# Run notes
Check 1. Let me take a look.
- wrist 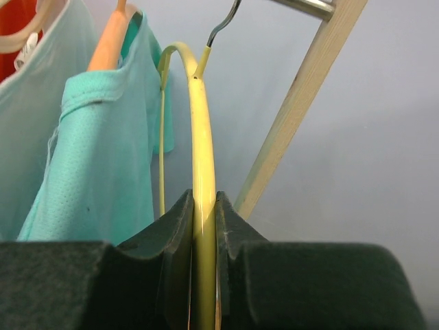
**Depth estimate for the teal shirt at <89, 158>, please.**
About 11.3 cm.

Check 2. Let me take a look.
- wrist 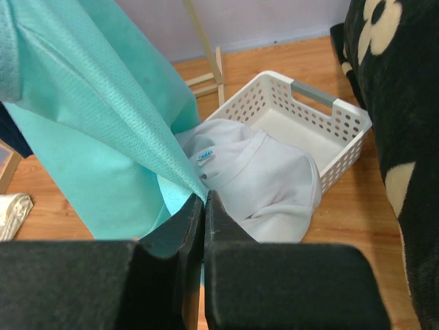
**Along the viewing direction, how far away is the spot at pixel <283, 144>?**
About 31.4 cm.

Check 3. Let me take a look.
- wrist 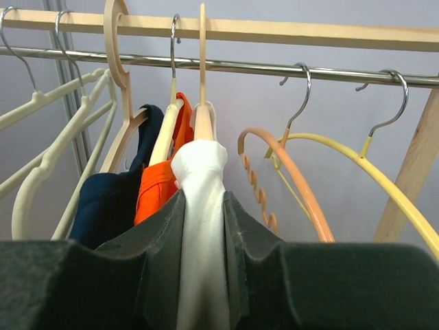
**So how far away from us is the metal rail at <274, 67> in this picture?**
About 23.2 cm.

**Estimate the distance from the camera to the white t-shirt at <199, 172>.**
About 14.7 cm.

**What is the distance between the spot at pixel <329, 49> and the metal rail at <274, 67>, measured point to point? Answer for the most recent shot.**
About 21.7 cm.

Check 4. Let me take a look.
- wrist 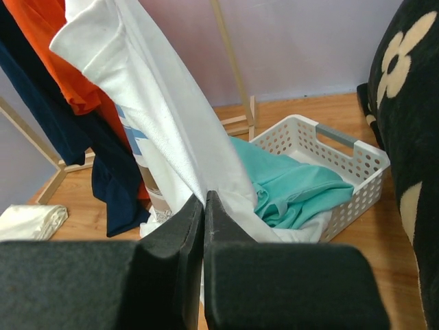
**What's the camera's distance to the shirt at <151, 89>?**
About 14.9 cm.

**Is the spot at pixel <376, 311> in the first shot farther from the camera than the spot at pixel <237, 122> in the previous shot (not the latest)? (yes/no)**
No.

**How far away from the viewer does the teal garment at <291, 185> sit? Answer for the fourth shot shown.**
About 35.4 cm.

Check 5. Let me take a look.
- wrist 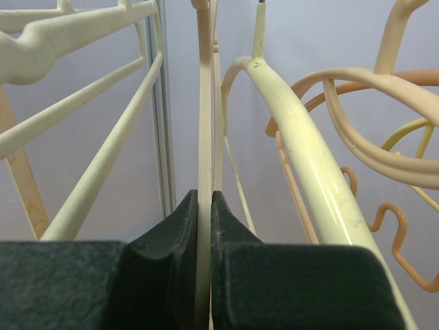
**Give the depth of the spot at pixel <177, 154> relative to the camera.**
About 66.3 cm.

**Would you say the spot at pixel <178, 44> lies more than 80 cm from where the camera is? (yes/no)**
No.

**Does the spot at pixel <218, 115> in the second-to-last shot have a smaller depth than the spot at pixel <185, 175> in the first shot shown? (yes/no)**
No.

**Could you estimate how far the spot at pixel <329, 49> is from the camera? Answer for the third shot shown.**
About 39.3 cm.

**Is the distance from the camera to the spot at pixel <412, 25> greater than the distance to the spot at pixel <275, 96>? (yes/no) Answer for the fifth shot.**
Yes.

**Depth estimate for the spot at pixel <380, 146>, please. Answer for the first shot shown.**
About 35.7 cm.

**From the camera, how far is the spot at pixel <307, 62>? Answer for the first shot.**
About 17.7 cm.

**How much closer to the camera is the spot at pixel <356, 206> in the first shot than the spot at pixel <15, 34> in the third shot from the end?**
6.6 cm.

